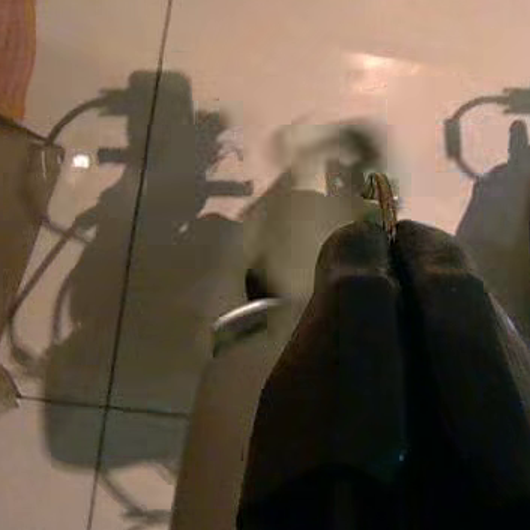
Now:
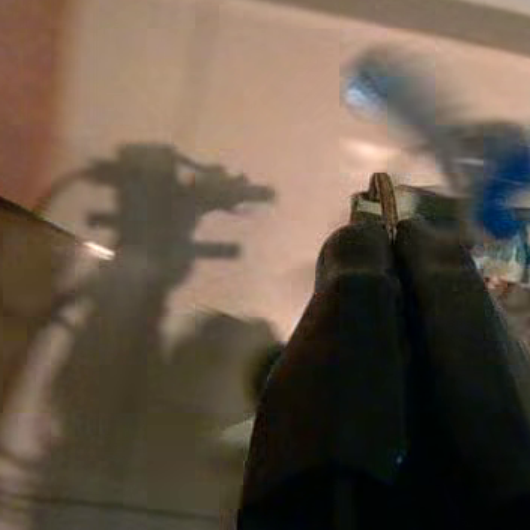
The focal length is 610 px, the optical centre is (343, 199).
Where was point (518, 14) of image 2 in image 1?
out of view
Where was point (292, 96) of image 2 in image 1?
out of view
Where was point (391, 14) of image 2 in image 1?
out of view
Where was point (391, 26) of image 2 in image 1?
out of view
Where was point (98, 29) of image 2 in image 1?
out of view
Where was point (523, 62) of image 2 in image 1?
out of view
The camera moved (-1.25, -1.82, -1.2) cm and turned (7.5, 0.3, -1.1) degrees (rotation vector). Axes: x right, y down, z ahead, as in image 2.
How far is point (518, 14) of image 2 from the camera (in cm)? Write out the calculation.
Same point in image 1: out of view, so can't triangulate
Depth ≈ 60.6 cm
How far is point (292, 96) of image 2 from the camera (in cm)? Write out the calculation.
Same point in image 1: out of view, so can't triangulate
Depth ≈ 66.5 cm
